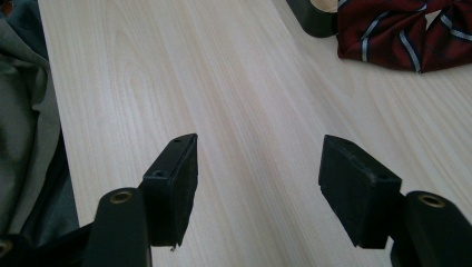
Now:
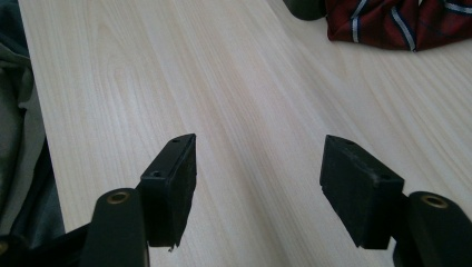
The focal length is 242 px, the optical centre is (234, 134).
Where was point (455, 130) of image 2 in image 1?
[456, 150]
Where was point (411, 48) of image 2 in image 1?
[416, 70]
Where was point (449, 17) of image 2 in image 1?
[453, 43]
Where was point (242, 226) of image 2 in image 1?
[251, 234]
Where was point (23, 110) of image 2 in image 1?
[37, 113]
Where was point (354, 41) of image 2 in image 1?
[363, 60]
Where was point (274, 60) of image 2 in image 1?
[286, 75]
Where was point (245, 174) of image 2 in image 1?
[255, 183]
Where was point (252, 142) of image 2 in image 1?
[262, 154]
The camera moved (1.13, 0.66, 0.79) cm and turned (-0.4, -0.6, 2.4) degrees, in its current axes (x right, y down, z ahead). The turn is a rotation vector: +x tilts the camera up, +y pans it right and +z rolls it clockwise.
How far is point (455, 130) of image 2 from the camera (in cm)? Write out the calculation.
In image 1: (456, 150)
Lens distortion: small
Without the rotation = (456, 150) rotated by (0.4, 0.6, -2.4) degrees = (461, 139)
Parallax in y = 139 − 130 = 9 px, too small to triangulate
Depth by eye ≈ 17.5 cm
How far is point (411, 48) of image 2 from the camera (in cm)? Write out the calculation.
In image 1: (416, 70)
Lens distortion: small
Without the rotation = (416, 70) rotated by (0.4, 0.6, -2.4) degrees = (417, 60)
Parallax in y = 60 − 48 = 12 px
Pixels from centre = 60 − 134 = -74 px
Depth = (focal length × move down − pixels from centre × move ahead) ÷ parallax = (242 × 0.66 − (-74) × 0.79) ÷ 12 = (159.72 − (-58.46)) ÷ 12 = 218.18 ÷ 12 = 18.2 cm
